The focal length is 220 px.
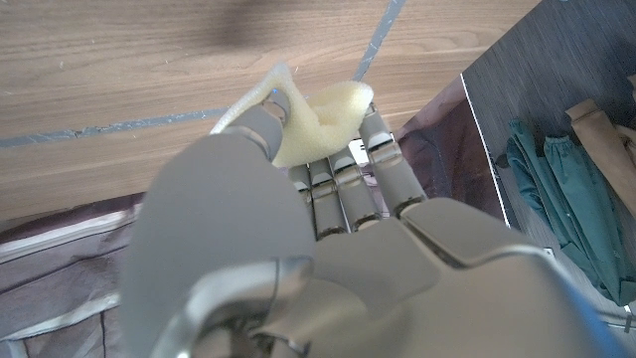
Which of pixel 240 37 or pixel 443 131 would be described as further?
pixel 443 131

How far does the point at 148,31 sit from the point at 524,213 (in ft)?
6.01

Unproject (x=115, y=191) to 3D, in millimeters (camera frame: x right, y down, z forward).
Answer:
(-421, 13, 472)

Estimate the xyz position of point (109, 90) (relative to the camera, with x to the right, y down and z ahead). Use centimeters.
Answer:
(-21.4, -9.0, 23.2)

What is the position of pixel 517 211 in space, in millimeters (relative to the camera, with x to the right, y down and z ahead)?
(1252, 151, 1356)

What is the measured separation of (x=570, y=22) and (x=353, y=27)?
1.47 meters

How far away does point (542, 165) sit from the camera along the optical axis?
112.8 centimetres

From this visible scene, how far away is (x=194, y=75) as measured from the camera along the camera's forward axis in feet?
0.80

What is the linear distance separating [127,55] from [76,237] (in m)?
0.50

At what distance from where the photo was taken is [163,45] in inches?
7.95

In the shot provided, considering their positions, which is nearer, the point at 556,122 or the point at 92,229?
the point at 92,229

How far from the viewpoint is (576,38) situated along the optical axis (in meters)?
1.01

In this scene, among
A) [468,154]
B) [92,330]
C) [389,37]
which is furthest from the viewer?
[468,154]

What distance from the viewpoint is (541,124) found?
116.2 centimetres

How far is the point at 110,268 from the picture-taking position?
50.0 centimetres

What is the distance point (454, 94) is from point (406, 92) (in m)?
0.36

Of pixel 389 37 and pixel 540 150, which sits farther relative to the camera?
pixel 540 150

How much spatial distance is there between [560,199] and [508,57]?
76.1 cm

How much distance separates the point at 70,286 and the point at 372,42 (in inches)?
28.50

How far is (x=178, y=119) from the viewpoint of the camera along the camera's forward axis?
0.31 metres

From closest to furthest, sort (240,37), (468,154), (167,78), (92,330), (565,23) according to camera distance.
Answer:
1. (240,37)
2. (167,78)
3. (92,330)
4. (468,154)
5. (565,23)

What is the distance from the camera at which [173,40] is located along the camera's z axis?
0.658 feet

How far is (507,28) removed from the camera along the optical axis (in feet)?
1.02
